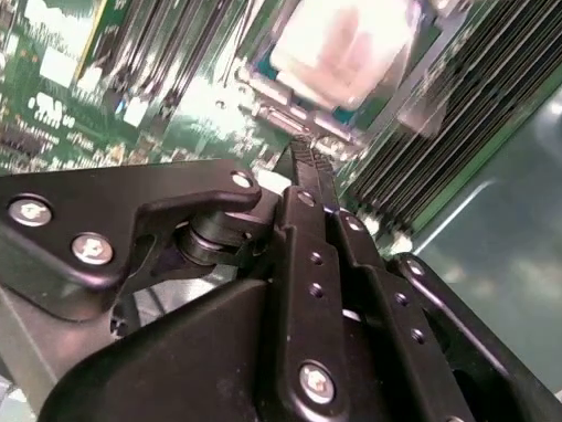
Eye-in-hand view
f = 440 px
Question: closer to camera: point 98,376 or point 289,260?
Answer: point 98,376

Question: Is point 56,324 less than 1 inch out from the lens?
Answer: no

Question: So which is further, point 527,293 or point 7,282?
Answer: point 527,293

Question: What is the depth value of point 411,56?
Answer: 7 inches

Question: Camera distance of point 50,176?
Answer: 3 inches

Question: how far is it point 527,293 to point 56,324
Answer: 6 inches

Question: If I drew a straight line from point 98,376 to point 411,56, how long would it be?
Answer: 7 inches

